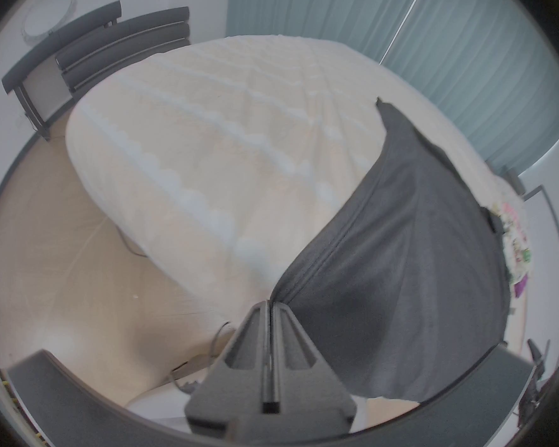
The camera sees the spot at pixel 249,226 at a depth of 10.7cm.
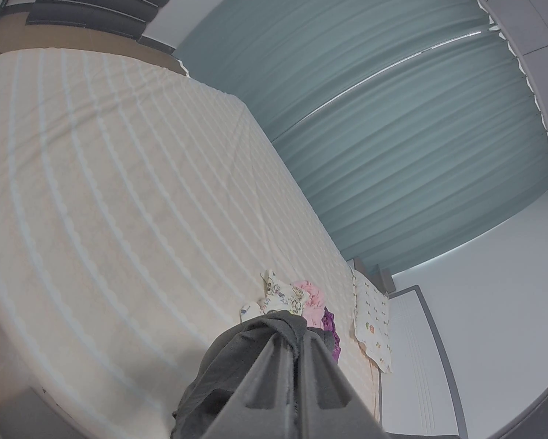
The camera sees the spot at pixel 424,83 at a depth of 105.5cm.
